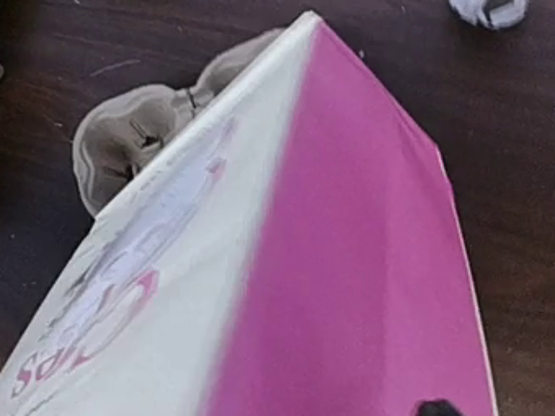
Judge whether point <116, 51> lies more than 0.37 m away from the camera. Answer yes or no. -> yes
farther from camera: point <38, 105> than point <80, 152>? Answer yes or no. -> yes
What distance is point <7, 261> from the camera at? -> About 0.473 m.
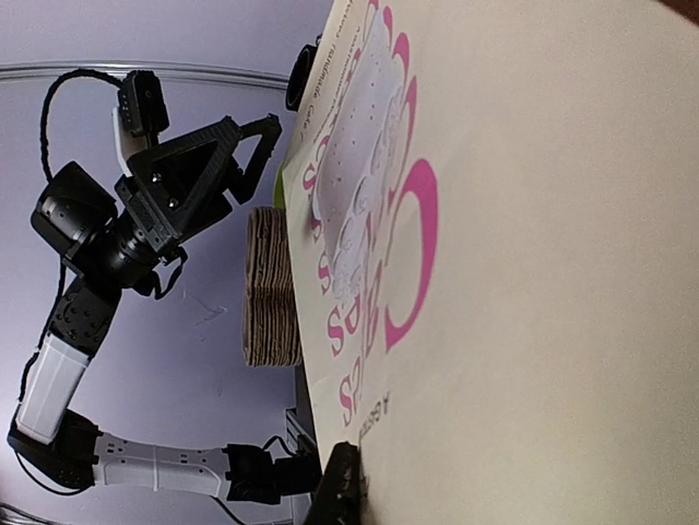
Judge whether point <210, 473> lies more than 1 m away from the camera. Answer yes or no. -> no
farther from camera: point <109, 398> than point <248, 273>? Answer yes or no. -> yes
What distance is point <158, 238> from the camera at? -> About 0.235 m.
